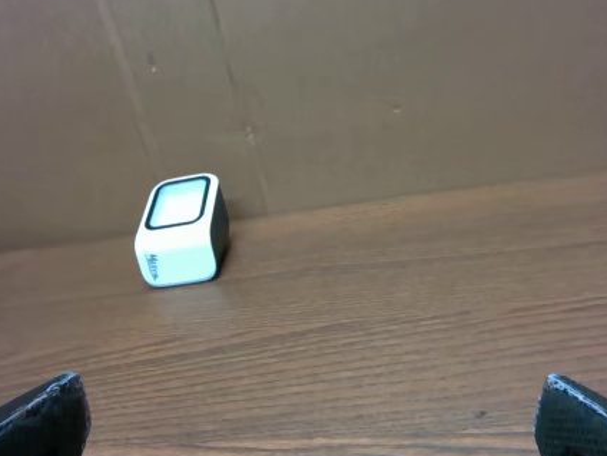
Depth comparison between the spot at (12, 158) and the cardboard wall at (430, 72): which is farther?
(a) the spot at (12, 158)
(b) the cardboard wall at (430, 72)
a
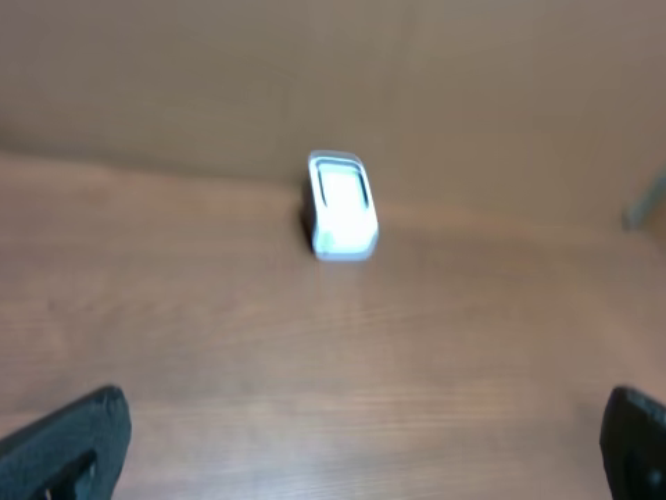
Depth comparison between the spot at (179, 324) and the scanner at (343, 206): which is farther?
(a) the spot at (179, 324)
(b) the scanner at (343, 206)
b
